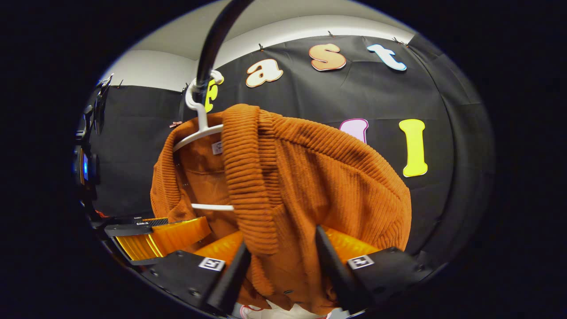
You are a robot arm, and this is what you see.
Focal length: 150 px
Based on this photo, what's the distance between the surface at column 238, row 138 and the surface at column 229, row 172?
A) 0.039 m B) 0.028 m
B) 0.028 m
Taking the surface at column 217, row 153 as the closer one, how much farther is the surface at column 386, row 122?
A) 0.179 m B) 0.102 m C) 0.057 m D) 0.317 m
D) 0.317 m
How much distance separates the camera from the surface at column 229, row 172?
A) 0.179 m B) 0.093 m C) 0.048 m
B) 0.093 m
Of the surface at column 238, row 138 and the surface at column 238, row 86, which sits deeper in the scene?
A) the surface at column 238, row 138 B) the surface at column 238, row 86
B) the surface at column 238, row 86
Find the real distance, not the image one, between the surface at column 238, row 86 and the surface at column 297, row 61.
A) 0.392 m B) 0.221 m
A) 0.392 m
